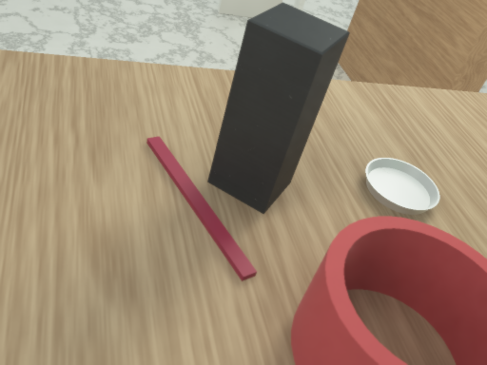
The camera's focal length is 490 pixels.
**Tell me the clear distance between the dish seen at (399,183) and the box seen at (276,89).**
0.053 m.

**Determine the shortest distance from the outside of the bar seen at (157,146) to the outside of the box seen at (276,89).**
0.011 m.

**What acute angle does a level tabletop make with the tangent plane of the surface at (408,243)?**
90°.

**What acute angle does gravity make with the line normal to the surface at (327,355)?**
90°.

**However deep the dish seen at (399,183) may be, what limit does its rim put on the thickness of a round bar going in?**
0.050 m.

